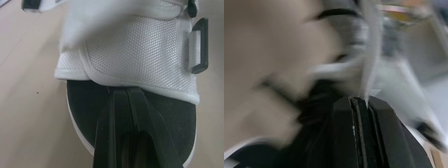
Operator: what is distance of the surface at column 358, row 102 to the camera
A: 8.2 centimeters
B: 4.0 centimeters
Robot: A
Operator: Give the depth of the surface at column 362, row 132 relative to the camera.
A: 9.6 centimeters
B: 6.7 centimeters
Robot: B
Operator: What distance separates the surface at column 372, row 120 from the camera?
A: 13.8 centimeters
B: 3.7 centimeters
C: 1.9 centimeters
D: 7.1 centimeters
Robot: D
Operator: Estimate the distance between the camera and the surface at column 370, row 148.
A: 2.7 centimeters
B: 6.3 centimeters
C: 4.1 centimeters
Robot: B
Operator: I'd like the distance from the camera to the surface at column 338, row 126.
A: 4.8 centimeters
B: 6.8 centimeters
Robot: B
Operator: Estimate depth: the surface at column 352, row 149.
A: 6.0 centimeters
B: 9.5 centimeters
C: 14.9 centimeters
D: 23.5 centimeters
Robot: A
